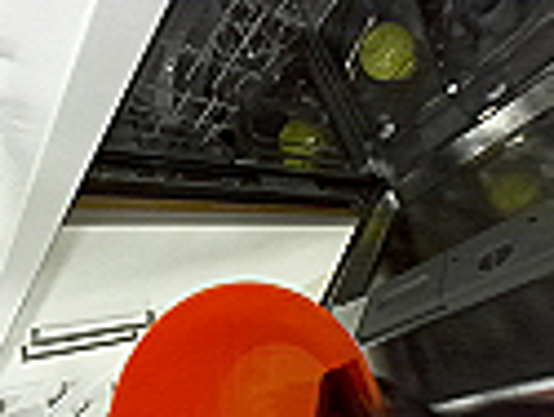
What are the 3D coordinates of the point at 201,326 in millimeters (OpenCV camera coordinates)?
(-34, 54, 185)

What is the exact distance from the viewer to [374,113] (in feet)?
2.83

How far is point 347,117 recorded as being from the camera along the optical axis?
2.776 feet

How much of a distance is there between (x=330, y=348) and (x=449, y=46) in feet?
2.45

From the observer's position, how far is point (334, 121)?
84.4cm

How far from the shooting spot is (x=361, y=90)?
881 millimetres

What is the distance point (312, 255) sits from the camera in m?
0.97

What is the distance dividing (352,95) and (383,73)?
0.267 feet

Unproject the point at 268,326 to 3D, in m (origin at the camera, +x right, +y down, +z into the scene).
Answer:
(-0.004, 0.055, 0.188)

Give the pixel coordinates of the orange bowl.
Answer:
(241, 357)

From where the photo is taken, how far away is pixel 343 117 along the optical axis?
846 mm

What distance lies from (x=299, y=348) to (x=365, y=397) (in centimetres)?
5.4

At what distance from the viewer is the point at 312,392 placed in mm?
179

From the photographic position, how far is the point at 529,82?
691mm
